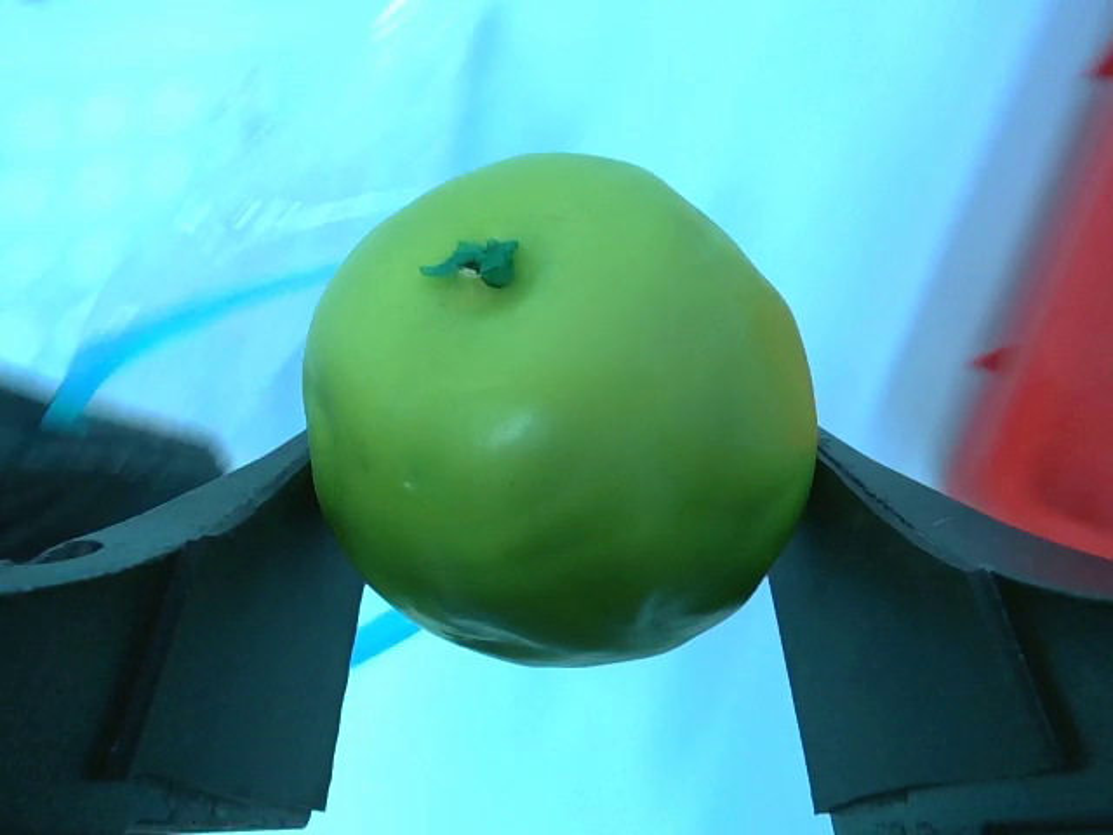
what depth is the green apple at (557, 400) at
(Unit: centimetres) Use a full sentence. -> The green apple at (557, 400) appears at a camera distance of 8.9 centimetres.
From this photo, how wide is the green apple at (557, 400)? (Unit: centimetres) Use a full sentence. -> The green apple at (557, 400) is roughly 8.3 centimetres across.
